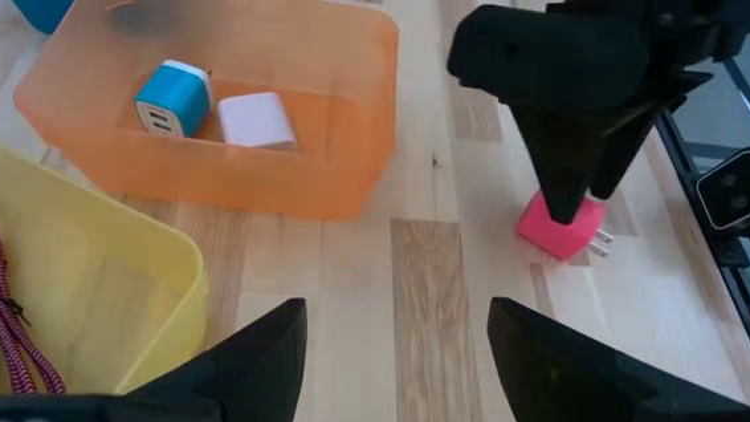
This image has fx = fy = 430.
Relative to the gripper's fingertips, the more distant of the blue cube at (174,98) and the orange bin at (241,175) is the blue cube.
The gripper is, relative to the pale cube at (257,120) in this image, on the right.
